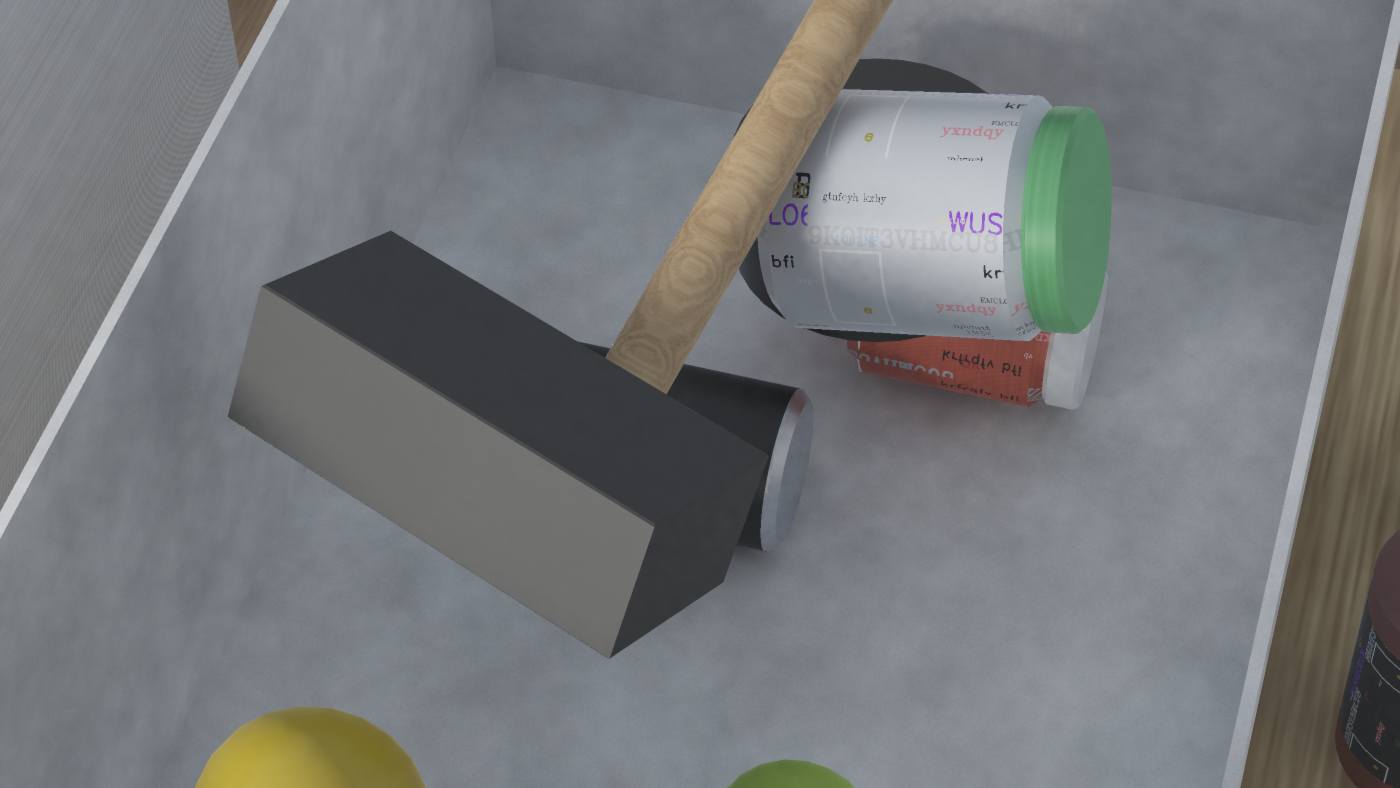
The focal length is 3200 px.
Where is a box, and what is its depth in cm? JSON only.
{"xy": [496, 439], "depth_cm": 103.7}
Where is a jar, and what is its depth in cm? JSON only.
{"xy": [944, 218], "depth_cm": 113.0}
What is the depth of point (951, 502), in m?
1.299
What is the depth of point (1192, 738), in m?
1.224
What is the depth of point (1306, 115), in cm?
134.7
